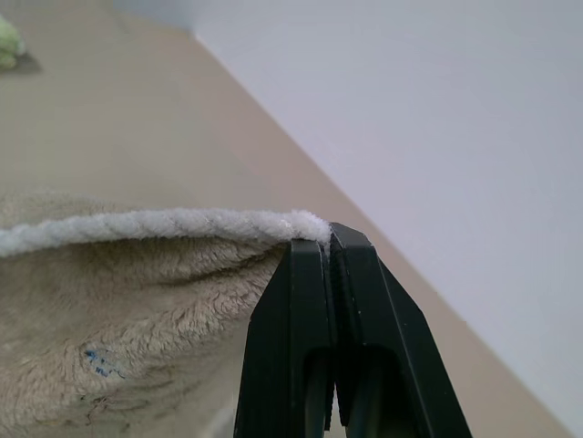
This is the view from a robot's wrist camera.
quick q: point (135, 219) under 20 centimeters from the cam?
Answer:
Yes.
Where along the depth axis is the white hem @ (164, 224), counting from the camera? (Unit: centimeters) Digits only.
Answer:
8.1
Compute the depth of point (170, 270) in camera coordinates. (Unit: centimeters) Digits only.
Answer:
9.3
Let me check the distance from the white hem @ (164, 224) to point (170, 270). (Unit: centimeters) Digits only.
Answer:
1.7
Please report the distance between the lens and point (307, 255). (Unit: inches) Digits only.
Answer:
3.1
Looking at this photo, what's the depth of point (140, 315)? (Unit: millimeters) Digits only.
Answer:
98
